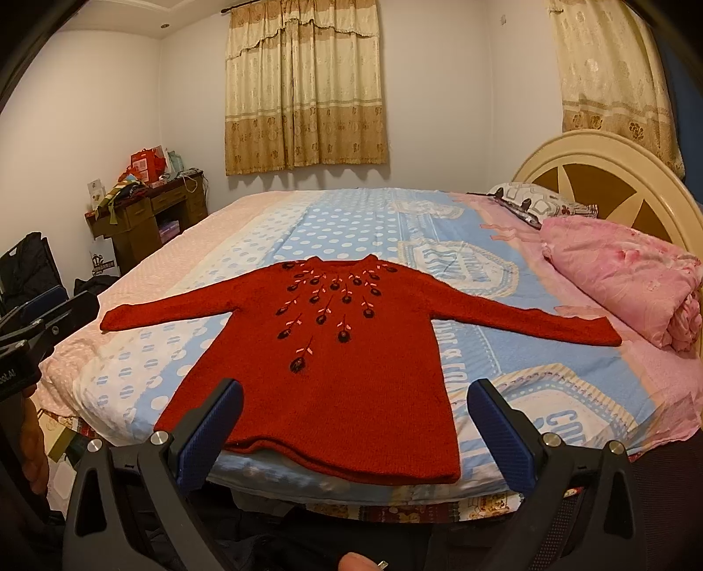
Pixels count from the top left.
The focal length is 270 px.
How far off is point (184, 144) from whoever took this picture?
205.9 cm

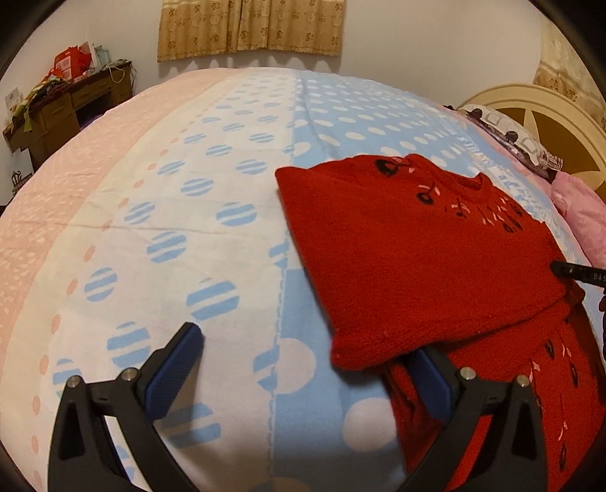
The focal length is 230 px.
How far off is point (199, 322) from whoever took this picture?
11.2 cm

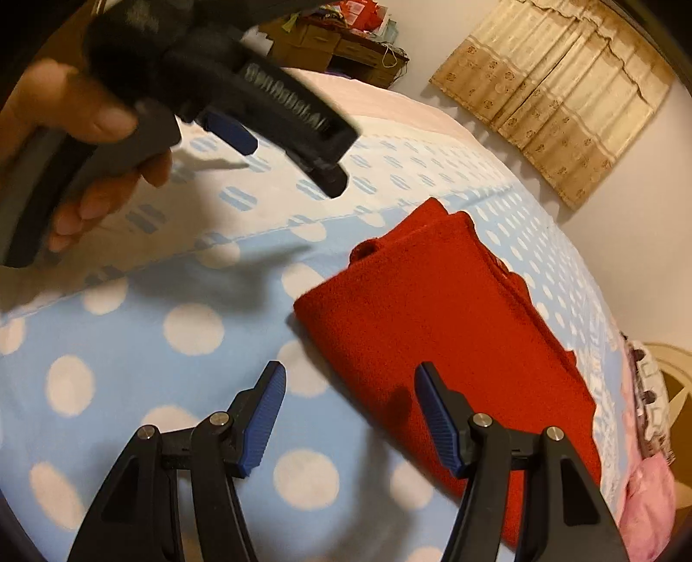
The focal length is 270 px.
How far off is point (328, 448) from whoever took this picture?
10.6 cm

